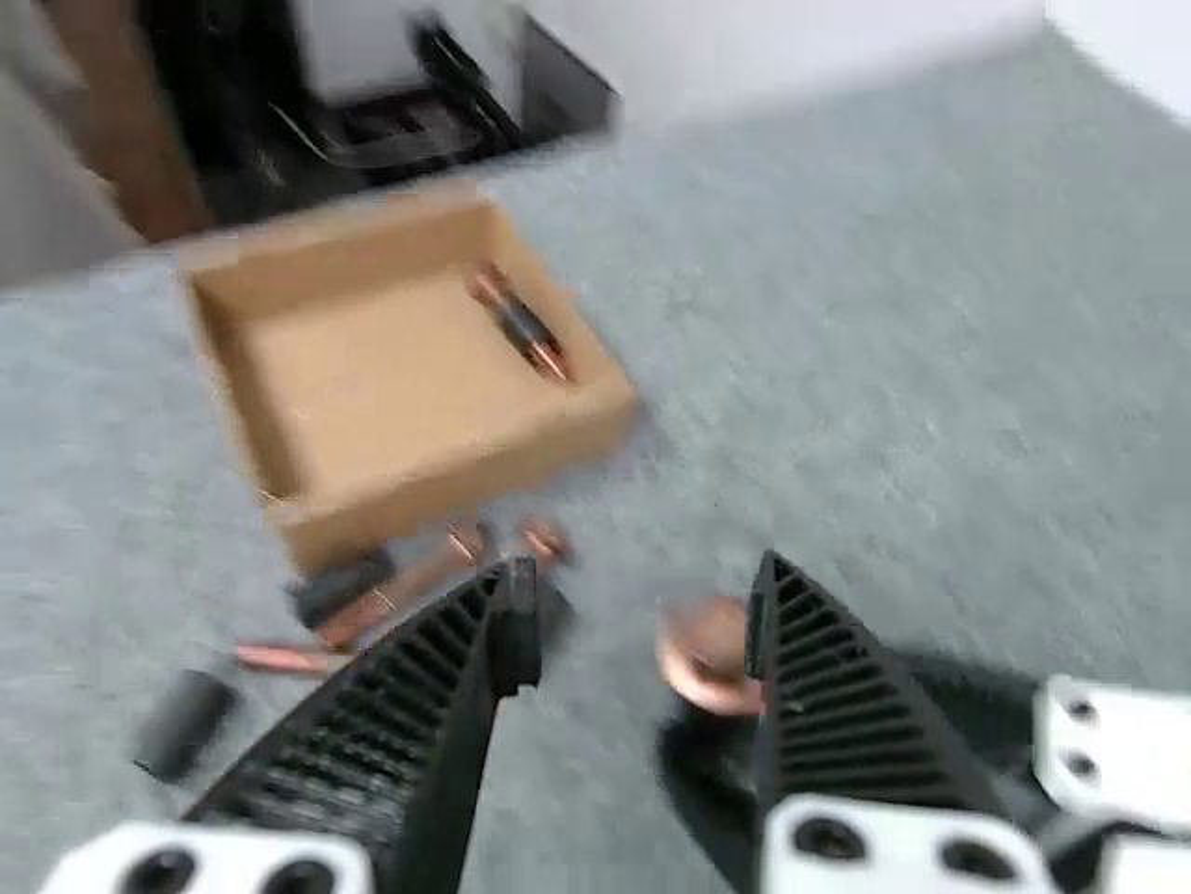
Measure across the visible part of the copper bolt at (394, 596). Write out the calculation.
True size ≈ 8.5 cm
Opposite edges: (325, 648), (483, 532)
Size in the image = sqrt((483 - 325)^2 + (648 - 532)^2) = 196 px
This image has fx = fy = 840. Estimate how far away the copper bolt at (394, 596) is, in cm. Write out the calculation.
Distance = focal length * true size / size in the image = 840 * 8.5 / 196 = 36.4 cm
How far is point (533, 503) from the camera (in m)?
0.404
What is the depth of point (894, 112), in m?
0.613
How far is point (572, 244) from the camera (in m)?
0.541
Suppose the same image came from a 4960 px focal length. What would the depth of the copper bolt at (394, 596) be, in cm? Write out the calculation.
Distance = focal length * true size / size in the image = 4960 * 8.5 / 196 = 215.1 cm
